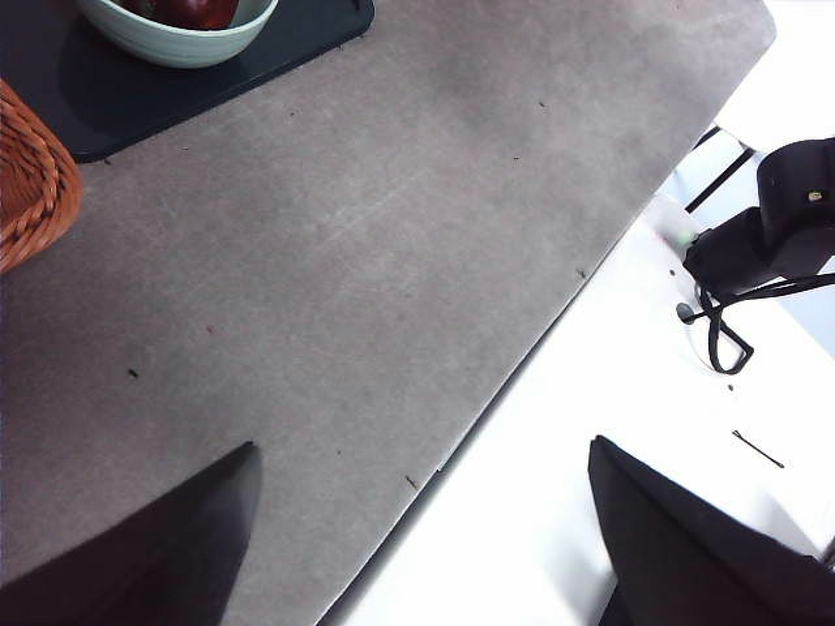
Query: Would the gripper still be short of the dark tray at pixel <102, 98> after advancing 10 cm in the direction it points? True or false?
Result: true
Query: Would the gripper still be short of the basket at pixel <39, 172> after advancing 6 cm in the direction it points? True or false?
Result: true
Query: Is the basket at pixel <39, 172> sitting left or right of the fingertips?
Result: Relative to the end effector, the basket at pixel <39, 172> falls on the left.
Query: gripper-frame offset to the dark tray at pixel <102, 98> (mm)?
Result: In the end effector's own frame, reaching the dark tray at pixel <102, 98> takes a move of 184 mm left, 67 mm up and 252 mm forward.
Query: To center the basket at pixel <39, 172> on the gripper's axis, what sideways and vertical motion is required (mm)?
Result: To line the gripper up with the basket at pixel <39, 172> in its own frame, it should move 166 mm left and 39 mm up.
